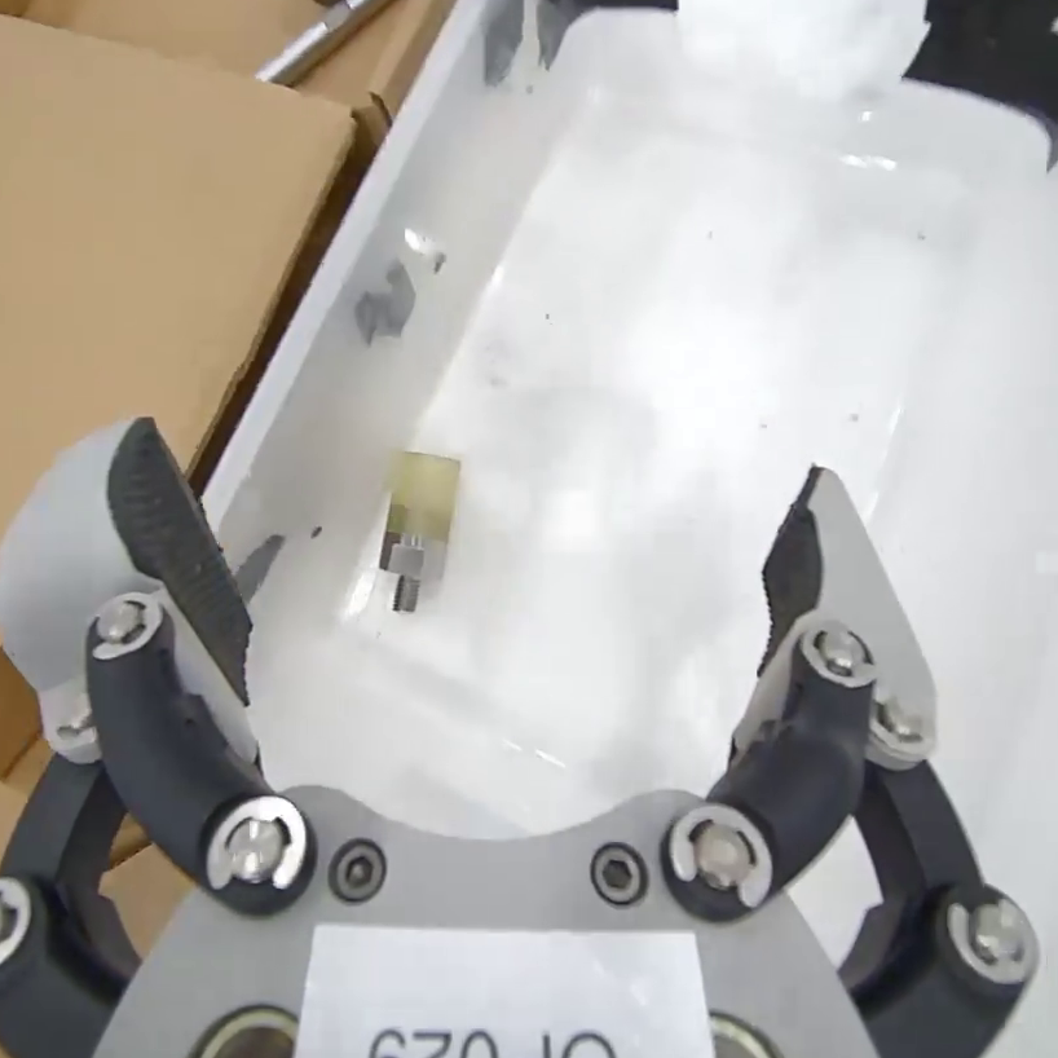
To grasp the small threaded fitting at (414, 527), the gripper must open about 1.0 inches.
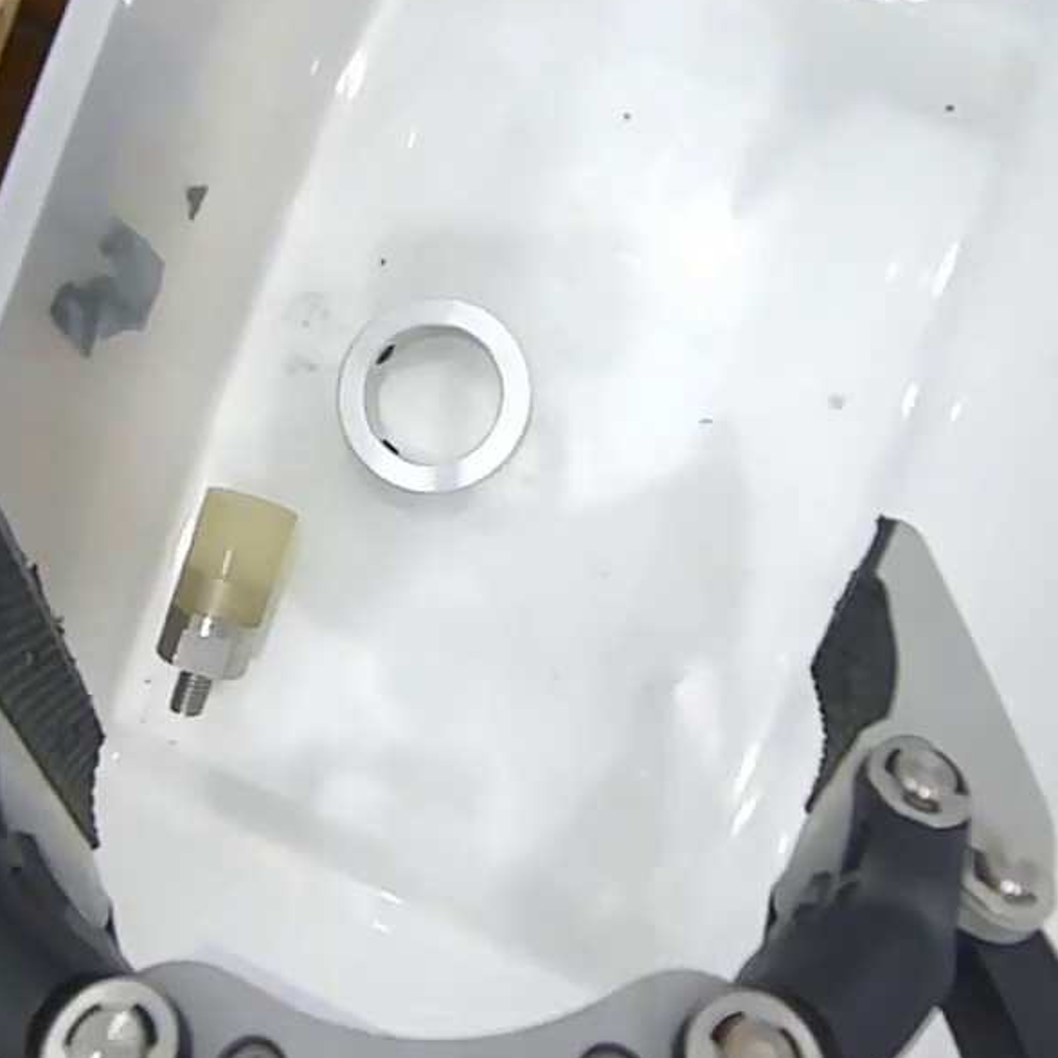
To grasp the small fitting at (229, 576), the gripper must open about 1.0 inches.
